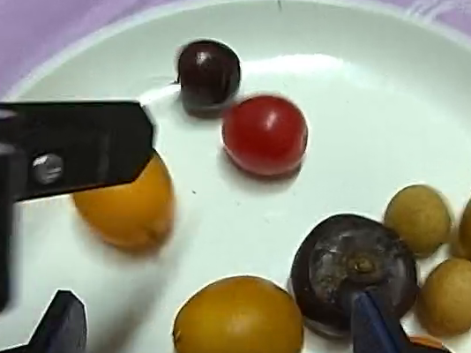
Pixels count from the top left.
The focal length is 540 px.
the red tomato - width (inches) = 1.2
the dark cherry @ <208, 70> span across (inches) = 1.0
